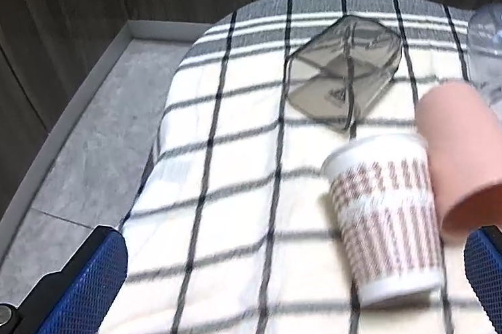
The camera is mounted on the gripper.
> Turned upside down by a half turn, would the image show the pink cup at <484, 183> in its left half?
yes
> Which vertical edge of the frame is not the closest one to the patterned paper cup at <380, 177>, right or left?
left
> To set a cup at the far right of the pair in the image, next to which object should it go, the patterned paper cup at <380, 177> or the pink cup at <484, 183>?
the pink cup
